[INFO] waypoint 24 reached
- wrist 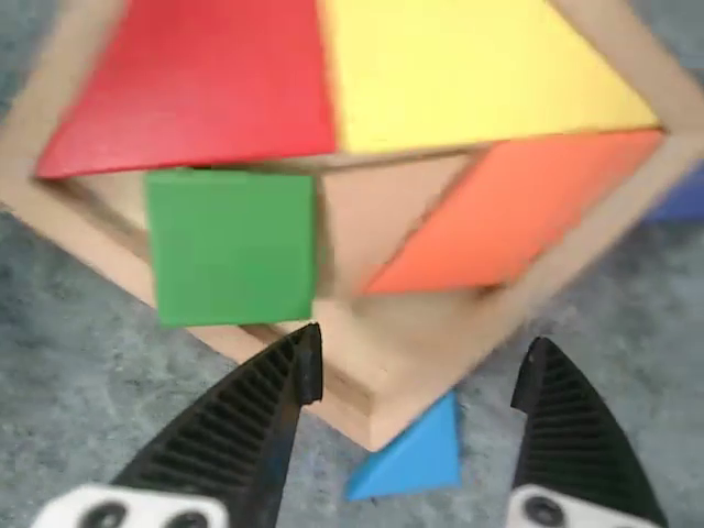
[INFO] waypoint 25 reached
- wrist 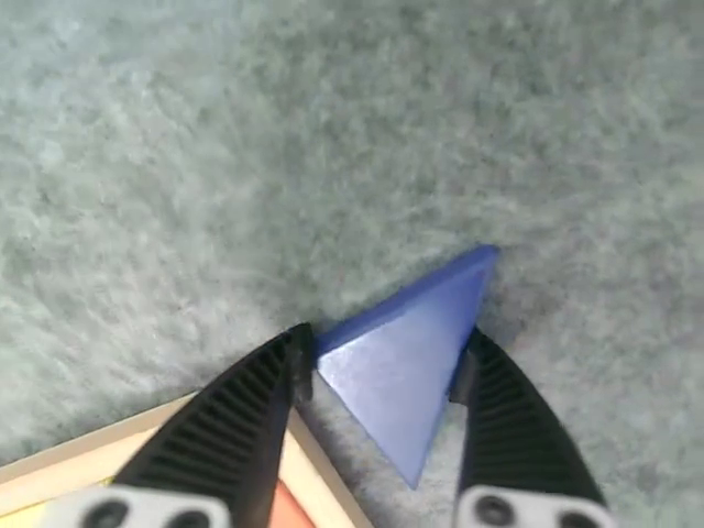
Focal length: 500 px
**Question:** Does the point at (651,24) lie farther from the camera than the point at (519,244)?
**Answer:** no

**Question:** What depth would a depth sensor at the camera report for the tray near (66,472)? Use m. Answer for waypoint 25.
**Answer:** Somewhere near 0.139 m.

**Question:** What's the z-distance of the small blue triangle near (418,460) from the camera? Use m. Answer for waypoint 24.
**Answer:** Estimated at 0.151 m.

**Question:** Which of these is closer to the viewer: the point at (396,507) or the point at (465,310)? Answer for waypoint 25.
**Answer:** Should be the point at (465,310).

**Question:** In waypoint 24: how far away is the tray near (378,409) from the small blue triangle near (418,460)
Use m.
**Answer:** Straight line: 0.022 m.

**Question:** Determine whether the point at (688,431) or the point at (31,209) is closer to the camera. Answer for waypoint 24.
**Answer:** The point at (31,209) is the nearer one.

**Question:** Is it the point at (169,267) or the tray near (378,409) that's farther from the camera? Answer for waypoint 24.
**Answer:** The tray near (378,409), I'd say.

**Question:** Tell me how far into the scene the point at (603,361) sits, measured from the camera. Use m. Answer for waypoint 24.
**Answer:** I'd say 0.148 m.

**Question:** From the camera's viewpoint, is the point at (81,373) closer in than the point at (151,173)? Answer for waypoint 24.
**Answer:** no

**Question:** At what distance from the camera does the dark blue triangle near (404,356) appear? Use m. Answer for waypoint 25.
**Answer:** That's 0.121 m.

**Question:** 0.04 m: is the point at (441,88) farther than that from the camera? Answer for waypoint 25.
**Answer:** yes

